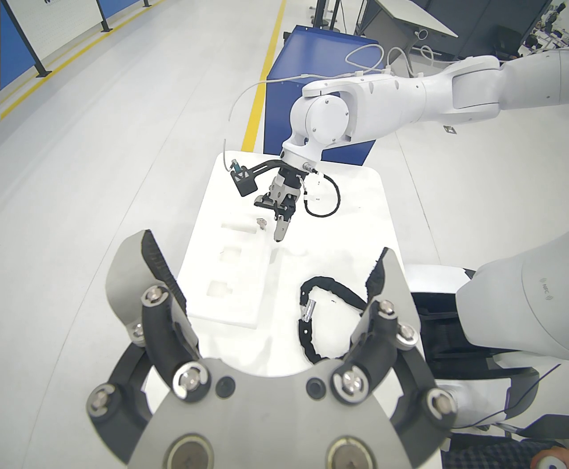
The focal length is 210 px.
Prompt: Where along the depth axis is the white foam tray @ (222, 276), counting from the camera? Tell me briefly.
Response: 19.7 inches from the camera.

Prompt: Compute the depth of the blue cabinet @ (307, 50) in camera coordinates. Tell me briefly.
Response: 33.1 inches from the camera.

